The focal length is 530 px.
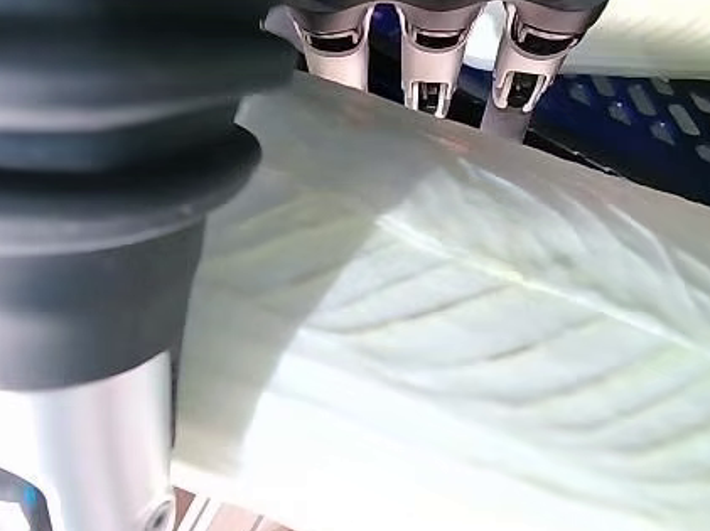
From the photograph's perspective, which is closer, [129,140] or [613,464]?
[129,140]

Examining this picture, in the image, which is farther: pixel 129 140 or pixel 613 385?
pixel 613 385

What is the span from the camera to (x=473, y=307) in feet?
0.284

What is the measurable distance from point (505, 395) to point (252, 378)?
4.2 cm

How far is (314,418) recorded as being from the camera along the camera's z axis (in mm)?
87

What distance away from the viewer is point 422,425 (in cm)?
8.5

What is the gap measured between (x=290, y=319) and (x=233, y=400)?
17 mm

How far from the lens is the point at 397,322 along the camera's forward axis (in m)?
0.085

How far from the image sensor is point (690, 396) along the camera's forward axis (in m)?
0.085

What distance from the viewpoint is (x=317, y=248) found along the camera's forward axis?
91 millimetres

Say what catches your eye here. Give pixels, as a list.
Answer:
- cabbage (550, 370)

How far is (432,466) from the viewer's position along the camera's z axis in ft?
0.279

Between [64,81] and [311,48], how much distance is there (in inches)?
3.00

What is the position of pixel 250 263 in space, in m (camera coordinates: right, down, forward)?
(-0.018, 0.000, 0.091)

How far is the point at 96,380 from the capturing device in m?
0.066

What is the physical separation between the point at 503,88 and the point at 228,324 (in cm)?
10.1

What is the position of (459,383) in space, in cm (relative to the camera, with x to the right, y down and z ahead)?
(1.7, 2.0, 8.6)

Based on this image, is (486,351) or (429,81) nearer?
(486,351)
